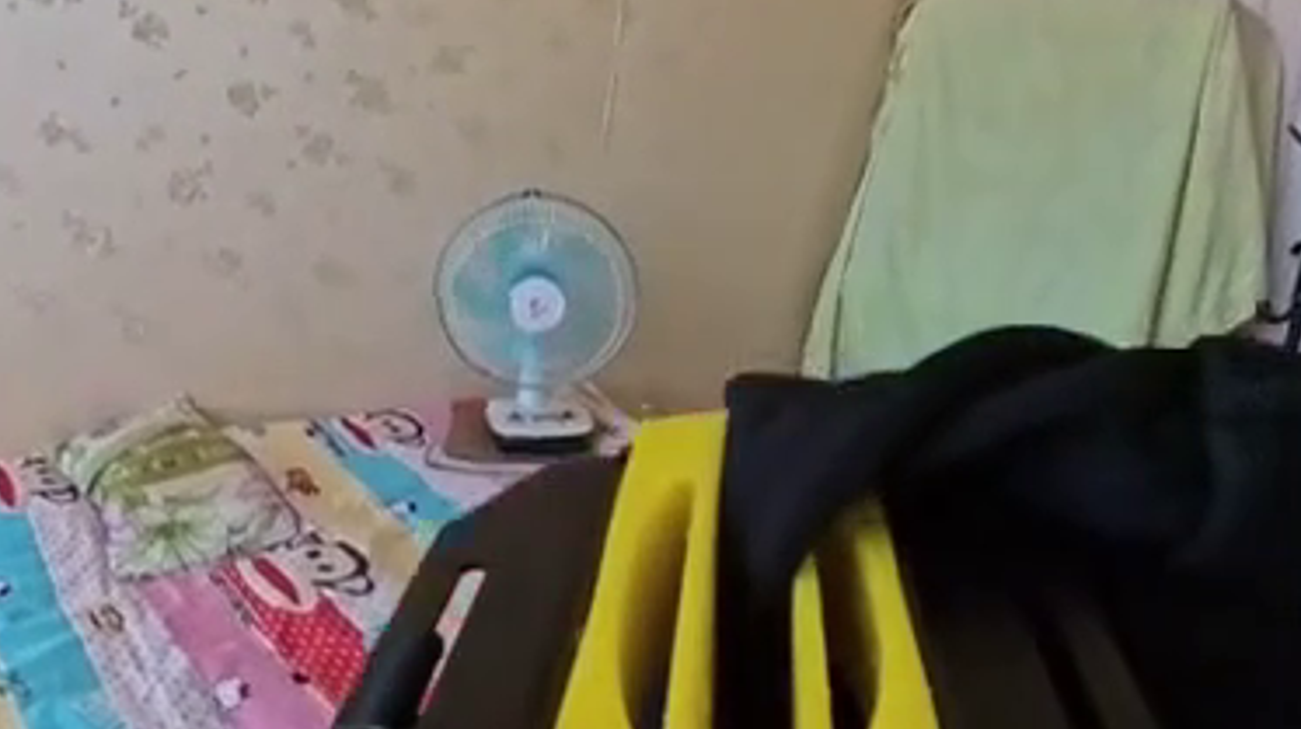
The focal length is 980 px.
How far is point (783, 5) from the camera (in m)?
2.116
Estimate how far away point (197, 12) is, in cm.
130.5
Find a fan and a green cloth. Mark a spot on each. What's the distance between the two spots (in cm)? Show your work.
Fan: at (538, 298), depth ≈ 160.0 cm
Green cloth: at (1086, 158), depth ≈ 206.7 cm
Gap in the image plane ≈ 115.7 cm
Depth gap = 206.7 - 160.0 = 46.7 cm
Distance = √(gap in the image plane² + depth gap²) = √(115.7² + 46.7²) = 124.8 cm
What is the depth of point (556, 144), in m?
1.844
